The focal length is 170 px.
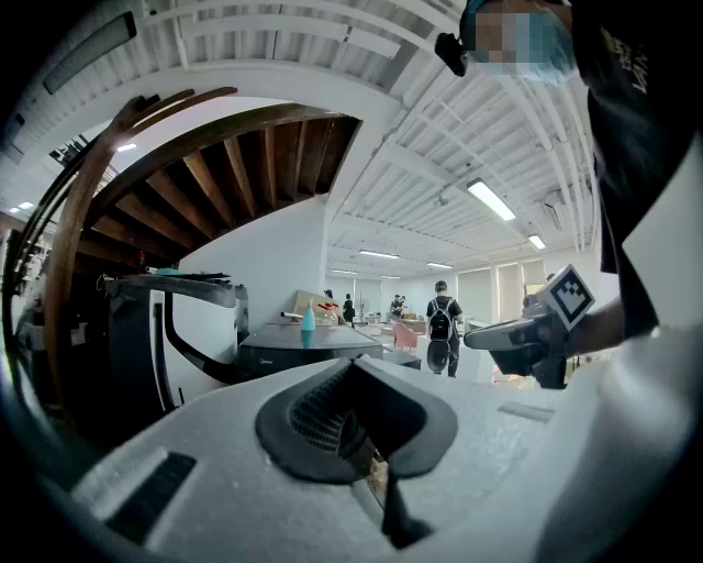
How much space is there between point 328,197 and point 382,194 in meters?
0.84

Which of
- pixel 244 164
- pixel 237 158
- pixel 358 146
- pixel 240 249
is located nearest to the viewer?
pixel 237 158

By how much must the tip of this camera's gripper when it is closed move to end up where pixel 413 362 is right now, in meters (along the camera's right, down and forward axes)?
(0.498, 0.641, 1.109)

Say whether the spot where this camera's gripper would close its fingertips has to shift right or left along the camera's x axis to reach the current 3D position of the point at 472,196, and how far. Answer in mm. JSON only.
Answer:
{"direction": "right", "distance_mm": 1637}

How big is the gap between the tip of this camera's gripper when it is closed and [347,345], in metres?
0.60

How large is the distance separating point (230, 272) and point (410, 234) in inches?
137.87

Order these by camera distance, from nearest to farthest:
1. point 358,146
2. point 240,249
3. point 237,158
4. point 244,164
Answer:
point 237,158 → point 244,164 → point 358,146 → point 240,249

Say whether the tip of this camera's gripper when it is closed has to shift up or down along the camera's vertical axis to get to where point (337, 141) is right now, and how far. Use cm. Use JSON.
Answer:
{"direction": "up", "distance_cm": 141.2}

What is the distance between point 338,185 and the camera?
1.86 meters

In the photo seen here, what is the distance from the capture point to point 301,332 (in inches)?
34.13

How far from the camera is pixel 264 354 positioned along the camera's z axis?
0.53 metres

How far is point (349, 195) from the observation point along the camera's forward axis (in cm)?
205.3

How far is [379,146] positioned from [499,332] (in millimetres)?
1683

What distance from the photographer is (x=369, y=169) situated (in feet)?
5.15

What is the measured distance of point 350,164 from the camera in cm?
151.4

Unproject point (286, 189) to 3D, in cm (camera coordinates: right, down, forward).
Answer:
(-76.9, -103.3, 174.6)

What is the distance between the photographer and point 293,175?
4.926ft

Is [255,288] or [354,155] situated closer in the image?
[354,155]

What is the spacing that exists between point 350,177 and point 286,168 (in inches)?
28.17

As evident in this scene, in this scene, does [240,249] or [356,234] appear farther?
[356,234]

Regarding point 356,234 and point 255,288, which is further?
point 356,234

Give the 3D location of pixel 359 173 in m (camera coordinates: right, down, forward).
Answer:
(0.091, -1.146, 1.647)

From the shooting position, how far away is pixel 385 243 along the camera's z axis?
433.0 cm

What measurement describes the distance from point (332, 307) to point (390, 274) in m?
4.56

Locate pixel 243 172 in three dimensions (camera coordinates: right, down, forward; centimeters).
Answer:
(-92.2, -89.9, 112.5)

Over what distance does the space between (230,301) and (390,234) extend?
137.59 inches

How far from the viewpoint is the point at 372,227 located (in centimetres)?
328.6
